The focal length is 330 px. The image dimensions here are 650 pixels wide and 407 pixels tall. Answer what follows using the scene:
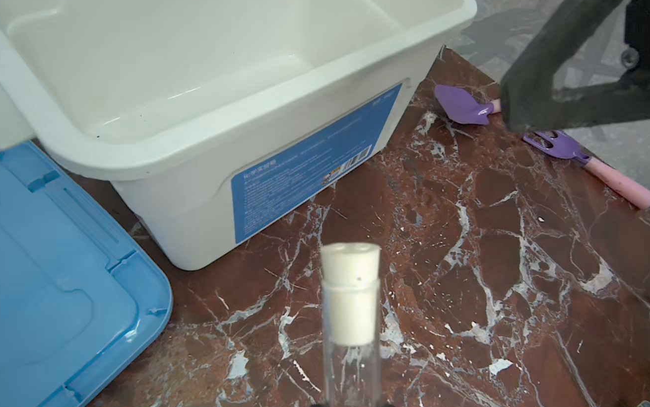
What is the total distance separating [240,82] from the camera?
437mm

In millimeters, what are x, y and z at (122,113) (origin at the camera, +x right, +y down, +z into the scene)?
(-206, -84, 376)

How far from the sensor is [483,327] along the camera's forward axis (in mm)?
319

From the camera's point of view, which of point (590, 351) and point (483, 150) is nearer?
point (590, 351)

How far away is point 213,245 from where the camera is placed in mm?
283

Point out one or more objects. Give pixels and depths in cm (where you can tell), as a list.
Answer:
- marble table (475, 298): 33.5 cm
- clear test tube (352, 366)

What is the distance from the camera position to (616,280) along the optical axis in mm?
378

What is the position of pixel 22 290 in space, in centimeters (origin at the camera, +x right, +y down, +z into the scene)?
(-22.9, 6.4, 27.4)

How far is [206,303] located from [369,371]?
9.62 inches

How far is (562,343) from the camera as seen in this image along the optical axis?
32.3 centimetres

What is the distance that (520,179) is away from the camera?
1.458ft

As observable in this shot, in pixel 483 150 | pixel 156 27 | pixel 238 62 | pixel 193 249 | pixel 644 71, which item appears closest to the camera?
pixel 644 71

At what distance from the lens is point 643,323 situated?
0.351 metres

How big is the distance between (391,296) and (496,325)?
0.116m

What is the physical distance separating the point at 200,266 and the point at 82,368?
10.3cm

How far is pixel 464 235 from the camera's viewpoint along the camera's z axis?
378mm

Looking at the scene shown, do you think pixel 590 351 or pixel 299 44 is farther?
pixel 299 44

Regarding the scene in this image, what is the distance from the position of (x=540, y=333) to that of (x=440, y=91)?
32.1 cm
